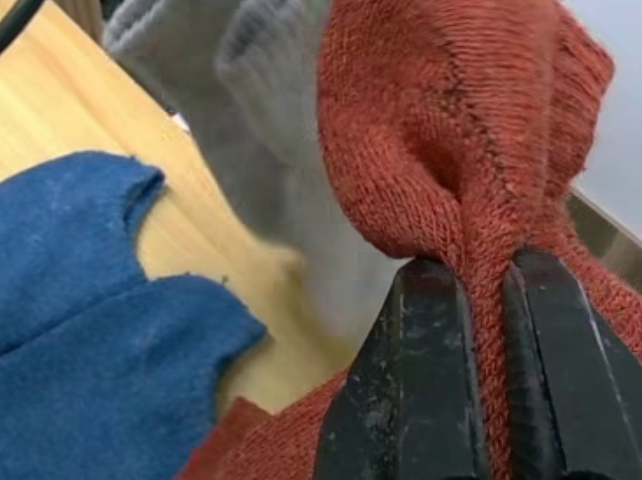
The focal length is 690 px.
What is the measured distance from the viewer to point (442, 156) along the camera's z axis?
96 millimetres

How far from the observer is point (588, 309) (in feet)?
0.247

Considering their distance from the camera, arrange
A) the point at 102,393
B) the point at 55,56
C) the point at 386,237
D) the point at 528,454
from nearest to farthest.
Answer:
the point at 528,454
the point at 386,237
the point at 102,393
the point at 55,56

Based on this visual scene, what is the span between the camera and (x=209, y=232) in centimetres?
33.1

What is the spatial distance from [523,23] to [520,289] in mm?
43

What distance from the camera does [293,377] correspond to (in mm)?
284

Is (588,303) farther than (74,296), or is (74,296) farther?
(74,296)

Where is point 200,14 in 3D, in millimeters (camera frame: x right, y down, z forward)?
(-30, -56, 173)

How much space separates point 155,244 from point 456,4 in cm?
25.0

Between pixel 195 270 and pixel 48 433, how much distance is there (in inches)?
3.45

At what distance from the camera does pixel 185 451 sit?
257 millimetres

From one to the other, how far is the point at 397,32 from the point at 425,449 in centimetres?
6.5

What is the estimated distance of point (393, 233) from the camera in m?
0.096

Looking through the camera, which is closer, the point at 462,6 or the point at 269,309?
the point at 462,6

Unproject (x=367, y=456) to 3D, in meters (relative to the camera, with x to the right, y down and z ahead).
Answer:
(0.004, 0.020, 0.065)

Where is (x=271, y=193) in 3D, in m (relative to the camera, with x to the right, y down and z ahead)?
(-0.015, -0.015, 0.225)

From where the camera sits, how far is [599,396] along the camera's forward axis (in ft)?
0.210

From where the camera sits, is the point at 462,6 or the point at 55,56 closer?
the point at 462,6

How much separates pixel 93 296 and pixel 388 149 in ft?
0.760

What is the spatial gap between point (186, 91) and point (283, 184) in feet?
0.135

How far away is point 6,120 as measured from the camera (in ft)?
1.216

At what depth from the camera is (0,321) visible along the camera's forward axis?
0.950 ft

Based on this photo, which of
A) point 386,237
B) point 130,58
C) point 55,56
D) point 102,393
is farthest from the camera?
point 55,56
